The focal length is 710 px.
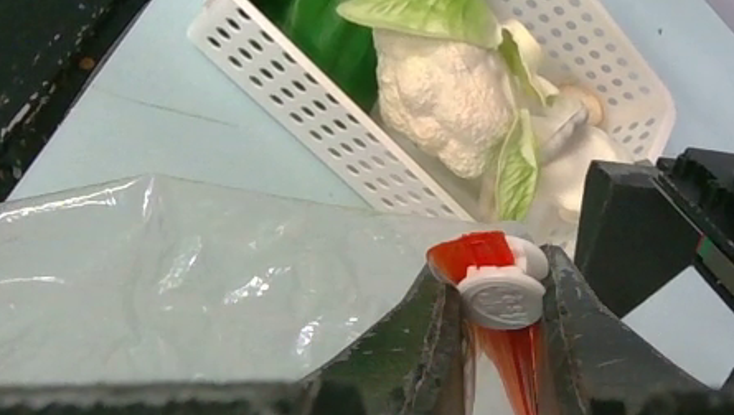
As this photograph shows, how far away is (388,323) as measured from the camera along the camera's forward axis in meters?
0.102

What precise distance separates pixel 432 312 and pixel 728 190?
16.0cm

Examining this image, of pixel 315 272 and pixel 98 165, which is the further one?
pixel 315 272

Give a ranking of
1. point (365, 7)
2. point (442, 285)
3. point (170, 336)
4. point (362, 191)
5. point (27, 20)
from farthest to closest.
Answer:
point (362, 191) → point (170, 336) → point (27, 20) → point (365, 7) → point (442, 285)

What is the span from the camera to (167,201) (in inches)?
16.04

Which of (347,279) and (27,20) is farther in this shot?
(347,279)

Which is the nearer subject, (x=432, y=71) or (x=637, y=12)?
(x=432, y=71)

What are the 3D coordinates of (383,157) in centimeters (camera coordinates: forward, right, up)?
(38.8, 1.0, 2.7)

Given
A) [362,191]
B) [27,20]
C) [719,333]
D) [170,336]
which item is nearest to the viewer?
[27,20]

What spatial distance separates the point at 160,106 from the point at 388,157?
0.126 metres

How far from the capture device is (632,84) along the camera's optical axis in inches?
20.21

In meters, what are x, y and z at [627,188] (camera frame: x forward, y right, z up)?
(0.263, 0.101, 0.007)

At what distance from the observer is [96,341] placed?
403mm

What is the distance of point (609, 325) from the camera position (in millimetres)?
94

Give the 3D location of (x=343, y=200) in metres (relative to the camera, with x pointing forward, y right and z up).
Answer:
(0.450, -0.012, 0.005)

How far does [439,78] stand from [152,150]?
0.516 feet

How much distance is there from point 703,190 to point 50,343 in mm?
328

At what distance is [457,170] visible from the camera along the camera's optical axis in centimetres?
39.1

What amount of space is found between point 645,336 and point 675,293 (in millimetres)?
58

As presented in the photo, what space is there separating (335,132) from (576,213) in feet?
0.535

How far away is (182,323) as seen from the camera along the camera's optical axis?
42.0 centimetres

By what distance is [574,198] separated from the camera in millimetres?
442

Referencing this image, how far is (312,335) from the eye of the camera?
17.12 inches
